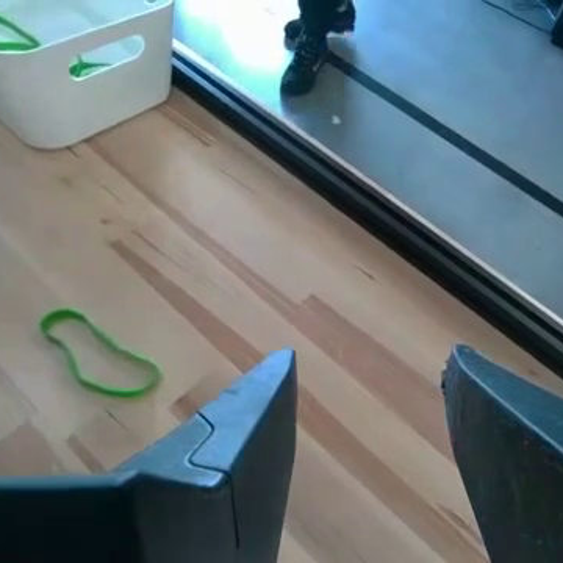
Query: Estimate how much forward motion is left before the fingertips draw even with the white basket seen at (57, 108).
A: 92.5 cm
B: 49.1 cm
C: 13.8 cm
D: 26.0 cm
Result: D
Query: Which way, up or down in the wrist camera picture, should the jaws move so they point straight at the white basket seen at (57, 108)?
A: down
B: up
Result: B
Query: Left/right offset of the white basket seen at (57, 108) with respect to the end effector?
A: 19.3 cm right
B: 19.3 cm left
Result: B
